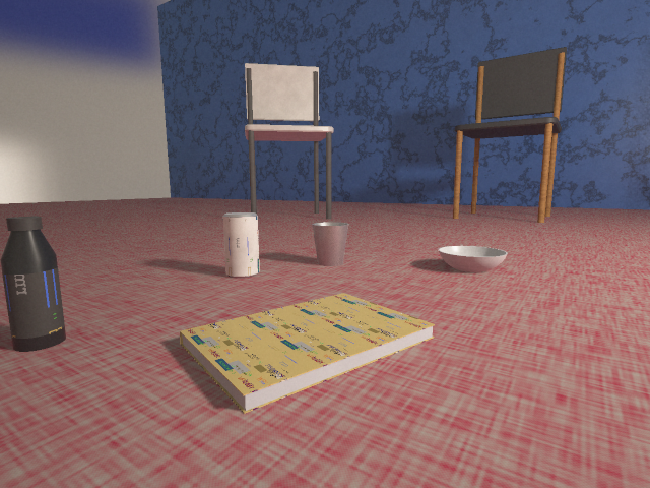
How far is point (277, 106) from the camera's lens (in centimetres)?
217.2

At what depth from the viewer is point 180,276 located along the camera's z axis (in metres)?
0.742

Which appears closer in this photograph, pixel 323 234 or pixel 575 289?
pixel 575 289

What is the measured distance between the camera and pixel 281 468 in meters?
0.238

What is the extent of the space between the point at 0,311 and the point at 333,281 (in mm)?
507

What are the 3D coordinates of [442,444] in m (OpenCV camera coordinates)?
(0.081, 0.138, 0.258)

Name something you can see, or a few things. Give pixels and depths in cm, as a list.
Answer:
- bowl (471,261): 72.5 cm
- cup (330,242): 80.4 cm
- can (241,244): 70.9 cm
- book (299,346): 37.9 cm

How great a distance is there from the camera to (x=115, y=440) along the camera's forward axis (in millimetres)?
264

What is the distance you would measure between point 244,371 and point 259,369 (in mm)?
13

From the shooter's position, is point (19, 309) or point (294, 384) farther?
point (19, 309)

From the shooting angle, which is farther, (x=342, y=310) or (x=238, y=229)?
(x=238, y=229)

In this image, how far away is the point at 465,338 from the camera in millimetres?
436

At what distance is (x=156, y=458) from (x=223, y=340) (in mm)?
153

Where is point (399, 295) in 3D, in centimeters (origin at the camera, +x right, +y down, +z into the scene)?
(12.0, 8.3, 60.5)

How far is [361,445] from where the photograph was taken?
25.8 centimetres

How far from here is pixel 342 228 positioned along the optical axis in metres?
0.805

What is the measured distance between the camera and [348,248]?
1.046 m

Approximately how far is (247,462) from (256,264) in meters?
0.508
